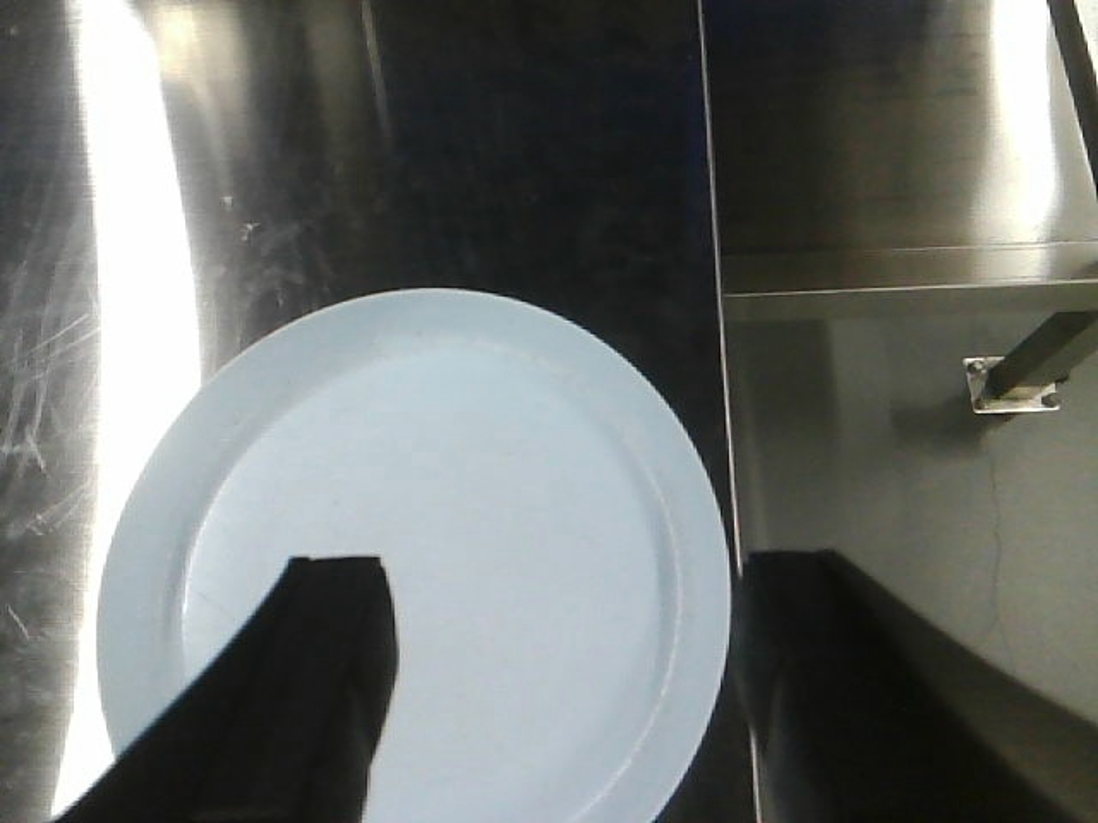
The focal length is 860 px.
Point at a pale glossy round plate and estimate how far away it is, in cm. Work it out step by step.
Pixel: (455, 436)
Endpoints: (110, 556), (726, 556)
Size in the image = 726 - 110 = 616 px
Actual size ≈ 18.5 cm
Depth = focal length · actual size / size in the image = 860 · 18.5 / 616 = 25.8 cm
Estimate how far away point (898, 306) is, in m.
0.732
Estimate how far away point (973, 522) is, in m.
0.995
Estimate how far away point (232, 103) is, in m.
0.344
